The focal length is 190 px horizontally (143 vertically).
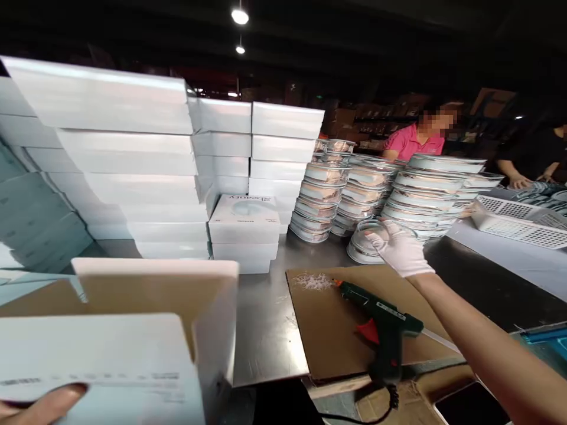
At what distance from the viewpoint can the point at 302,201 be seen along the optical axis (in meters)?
0.56

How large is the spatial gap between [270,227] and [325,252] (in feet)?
1.19

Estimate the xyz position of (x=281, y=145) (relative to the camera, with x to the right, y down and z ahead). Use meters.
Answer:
(-0.004, -0.191, 0.409)

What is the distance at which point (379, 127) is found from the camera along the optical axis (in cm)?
496.3

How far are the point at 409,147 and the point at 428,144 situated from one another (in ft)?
0.46

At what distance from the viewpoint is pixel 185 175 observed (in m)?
0.26

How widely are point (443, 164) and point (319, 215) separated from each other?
346mm

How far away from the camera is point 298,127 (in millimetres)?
378

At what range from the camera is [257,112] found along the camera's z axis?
35.5 cm

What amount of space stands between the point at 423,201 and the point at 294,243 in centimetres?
42.5

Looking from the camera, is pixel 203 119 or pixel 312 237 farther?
pixel 312 237

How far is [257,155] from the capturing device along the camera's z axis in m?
0.43

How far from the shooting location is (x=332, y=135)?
5376mm

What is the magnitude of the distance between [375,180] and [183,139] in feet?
1.53

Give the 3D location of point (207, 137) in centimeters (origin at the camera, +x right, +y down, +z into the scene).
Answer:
(-15.6, -20.5, 38.7)

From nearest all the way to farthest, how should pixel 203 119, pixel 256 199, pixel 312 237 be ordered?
pixel 203 119
pixel 256 199
pixel 312 237

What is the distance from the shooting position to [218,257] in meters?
0.41

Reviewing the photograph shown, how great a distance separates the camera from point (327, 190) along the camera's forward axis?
503mm

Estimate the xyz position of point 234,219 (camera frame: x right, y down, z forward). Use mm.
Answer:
(-99, 19, 375)

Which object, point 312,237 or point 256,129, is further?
point 312,237

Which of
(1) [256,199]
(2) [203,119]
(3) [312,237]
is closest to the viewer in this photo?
(2) [203,119]

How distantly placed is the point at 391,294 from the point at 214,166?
0.56m
